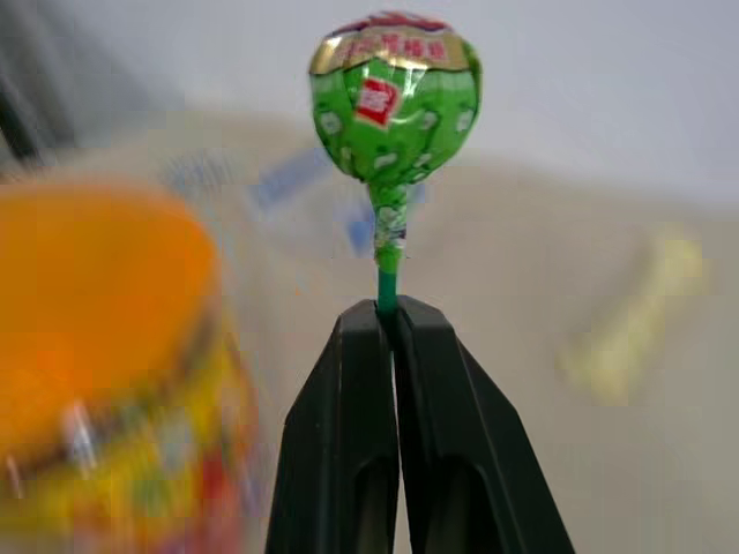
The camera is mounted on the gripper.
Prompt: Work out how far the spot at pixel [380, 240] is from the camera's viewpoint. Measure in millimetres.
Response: Looks like 96 mm.

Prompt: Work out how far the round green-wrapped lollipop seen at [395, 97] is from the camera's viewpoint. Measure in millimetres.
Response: Looks like 85 mm.

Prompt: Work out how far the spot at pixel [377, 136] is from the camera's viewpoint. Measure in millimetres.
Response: Looks like 87 mm.

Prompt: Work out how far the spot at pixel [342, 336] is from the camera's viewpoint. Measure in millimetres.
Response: Looks like 77 mm.

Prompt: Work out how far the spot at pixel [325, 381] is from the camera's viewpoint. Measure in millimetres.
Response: Looks like 68 mm.

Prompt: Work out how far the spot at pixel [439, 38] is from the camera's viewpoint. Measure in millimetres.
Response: Looks like 91 mm.

